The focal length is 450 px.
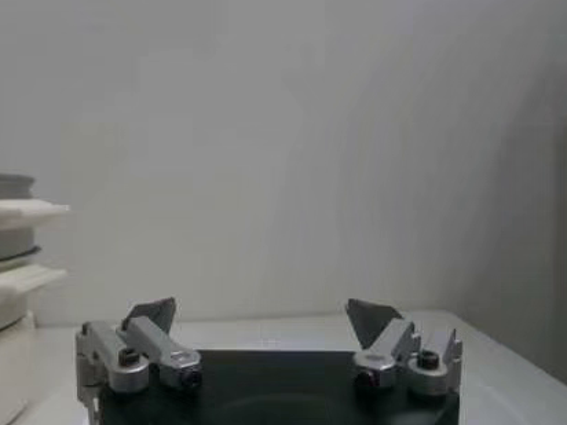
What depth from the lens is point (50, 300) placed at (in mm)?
682

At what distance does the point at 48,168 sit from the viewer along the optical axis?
67.1 cm

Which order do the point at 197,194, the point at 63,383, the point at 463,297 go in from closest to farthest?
the point at 63,383 < the point at 197,194 < the point at 463,297

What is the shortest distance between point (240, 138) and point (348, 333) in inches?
12.96

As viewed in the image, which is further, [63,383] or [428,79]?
[428,79]

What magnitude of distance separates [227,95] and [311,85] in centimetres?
13.3

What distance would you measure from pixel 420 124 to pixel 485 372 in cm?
38.4

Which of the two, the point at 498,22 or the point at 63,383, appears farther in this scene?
the point at 498,22

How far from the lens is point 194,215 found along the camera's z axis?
0.700 meters

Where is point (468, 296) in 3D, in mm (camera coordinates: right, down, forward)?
(300, 136, 768)

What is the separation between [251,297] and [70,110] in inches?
16.04

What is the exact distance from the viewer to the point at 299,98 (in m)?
0.708

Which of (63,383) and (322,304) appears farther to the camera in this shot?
(322,304)

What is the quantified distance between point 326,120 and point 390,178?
13.7 cm

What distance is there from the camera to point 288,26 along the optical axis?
0.697 meters

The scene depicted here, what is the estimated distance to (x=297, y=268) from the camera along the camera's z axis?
0.726 meters

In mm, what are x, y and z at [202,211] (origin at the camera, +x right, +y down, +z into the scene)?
(-128, -2, 701)

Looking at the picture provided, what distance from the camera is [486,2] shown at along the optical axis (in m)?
0.733

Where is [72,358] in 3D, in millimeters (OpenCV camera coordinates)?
(-268, 185, 550)

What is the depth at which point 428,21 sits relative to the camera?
724 millimetres

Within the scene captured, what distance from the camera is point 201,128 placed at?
0.691 metres

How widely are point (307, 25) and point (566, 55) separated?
0.421 meters

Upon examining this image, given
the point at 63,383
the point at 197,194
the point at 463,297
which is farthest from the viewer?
the point at 463,297
